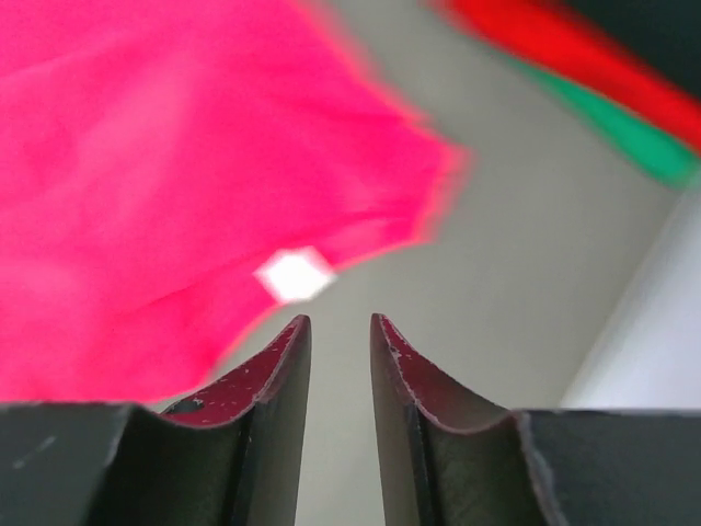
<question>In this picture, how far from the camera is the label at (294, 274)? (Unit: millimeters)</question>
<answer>291 millimetres.</answer>
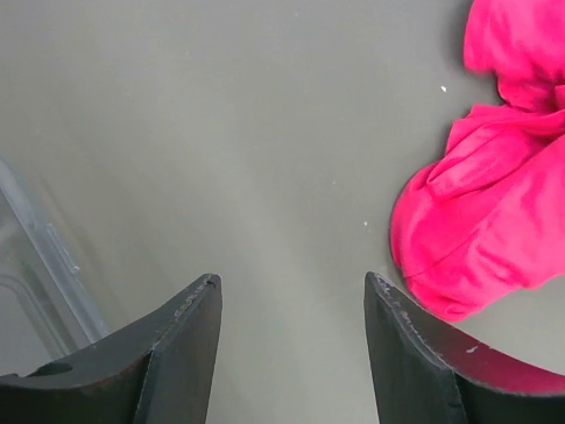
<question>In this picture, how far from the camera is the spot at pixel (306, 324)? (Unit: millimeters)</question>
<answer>370 millimetres.</answer>
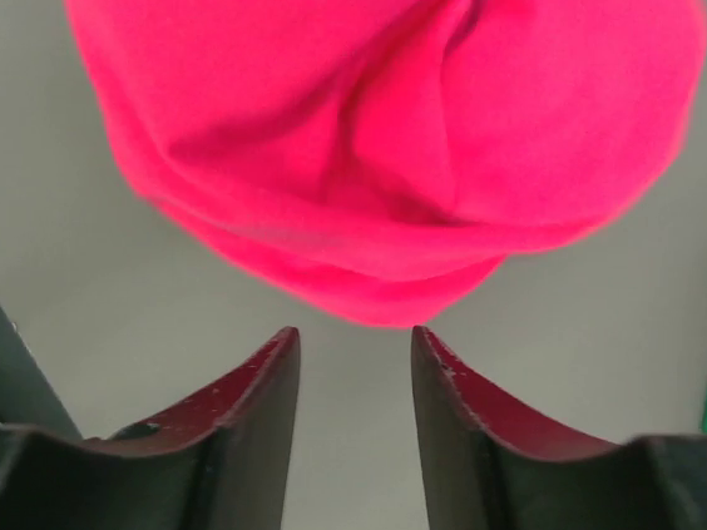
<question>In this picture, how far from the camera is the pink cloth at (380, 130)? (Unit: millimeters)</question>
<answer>230 millimetres.</answer>
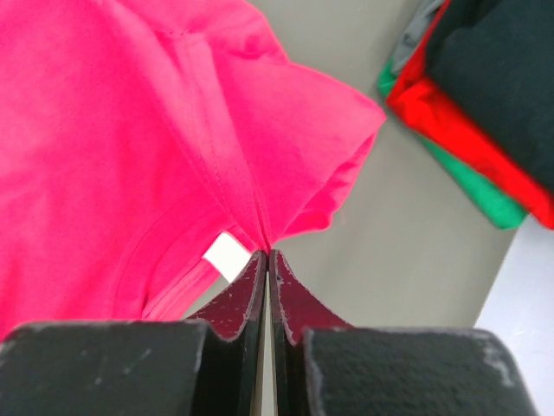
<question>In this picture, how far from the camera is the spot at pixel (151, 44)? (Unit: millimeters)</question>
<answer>208 millimetres.</answer>
